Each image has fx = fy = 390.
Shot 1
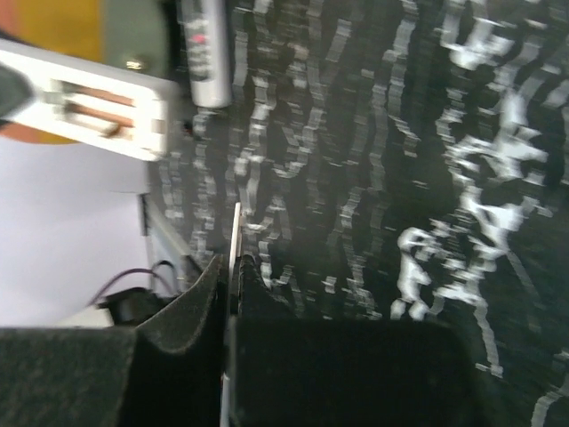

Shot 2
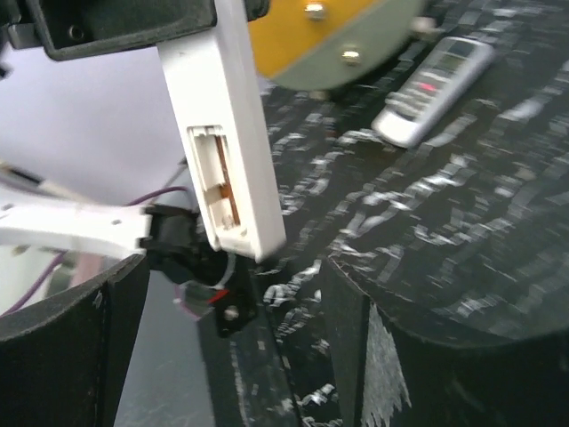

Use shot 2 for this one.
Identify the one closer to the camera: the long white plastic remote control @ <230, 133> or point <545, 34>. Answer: The long white plastic remote control @ <230, 133>
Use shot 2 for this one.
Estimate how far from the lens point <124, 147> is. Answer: ~73.0 cm
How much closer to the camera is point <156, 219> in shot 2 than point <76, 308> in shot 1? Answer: 29.5 cm
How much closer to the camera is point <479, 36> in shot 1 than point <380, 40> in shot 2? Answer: 28.7 cm
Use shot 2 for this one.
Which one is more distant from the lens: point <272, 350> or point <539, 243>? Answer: Point <272, 350>
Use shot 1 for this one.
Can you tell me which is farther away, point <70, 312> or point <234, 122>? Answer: Point <70, 312>
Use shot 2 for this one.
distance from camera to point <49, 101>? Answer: ~62.4 cm
